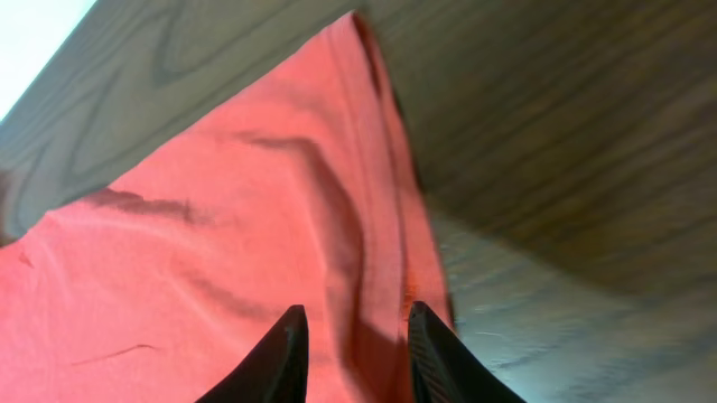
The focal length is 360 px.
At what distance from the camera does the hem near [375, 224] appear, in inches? 6.2 in
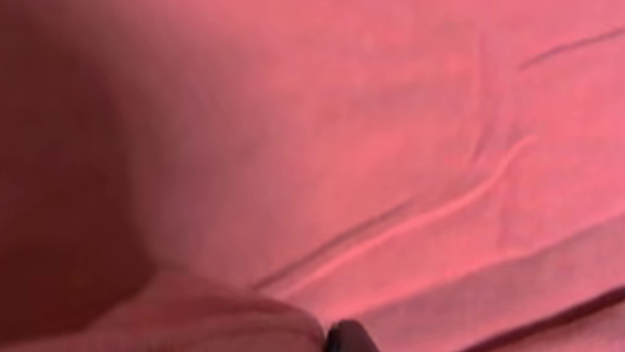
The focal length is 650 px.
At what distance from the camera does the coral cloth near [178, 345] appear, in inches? 5.4 in
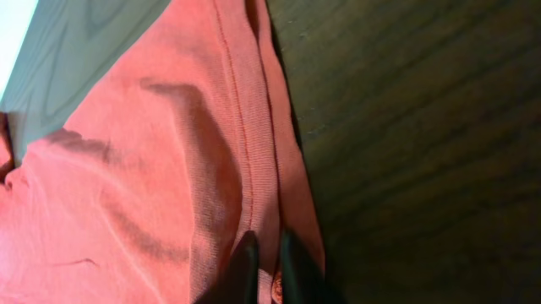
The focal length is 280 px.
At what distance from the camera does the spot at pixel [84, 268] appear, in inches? 8.6 in
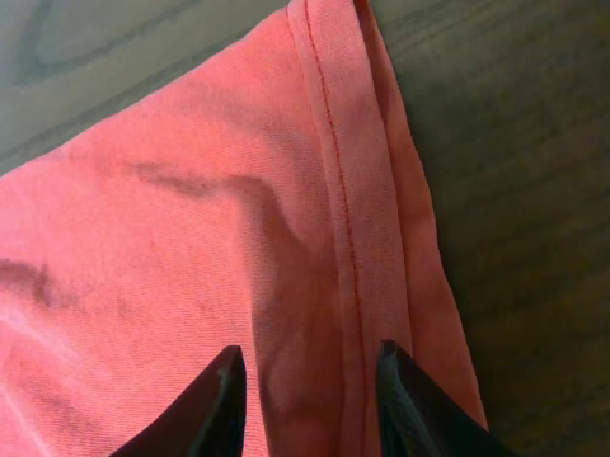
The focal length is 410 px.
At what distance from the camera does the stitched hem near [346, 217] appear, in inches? 4.2 in
